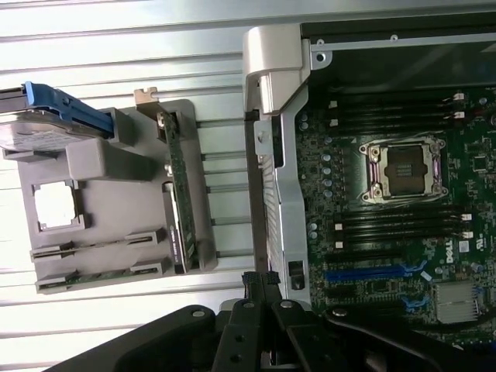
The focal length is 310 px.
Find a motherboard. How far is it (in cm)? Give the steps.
Location: (397, 167)
Endpoints: (396, 92), (396, 316)
Span in the image = 316 - 92 = 224 px
Real span: about 26.2 cm
Depth = focal length * real span / span in the image = 310 * 26.2 / 224 = 36.3 cm
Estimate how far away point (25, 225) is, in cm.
37.0
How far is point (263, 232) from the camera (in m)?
0.355
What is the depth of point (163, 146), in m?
0.362
